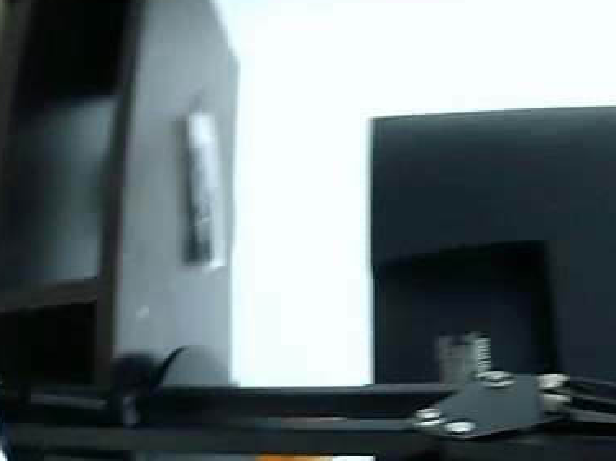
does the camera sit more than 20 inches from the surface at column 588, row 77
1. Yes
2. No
1. Yes
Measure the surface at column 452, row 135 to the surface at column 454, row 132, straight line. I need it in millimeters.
4 millimeters
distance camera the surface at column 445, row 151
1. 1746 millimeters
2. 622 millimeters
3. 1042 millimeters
2. 622 millimeters
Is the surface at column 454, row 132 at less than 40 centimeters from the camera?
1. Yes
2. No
2. No
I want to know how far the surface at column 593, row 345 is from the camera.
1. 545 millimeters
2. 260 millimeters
1. 545 millimeters
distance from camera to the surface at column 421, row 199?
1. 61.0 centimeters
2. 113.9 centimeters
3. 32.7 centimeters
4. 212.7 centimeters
1. 61.0 centimeters
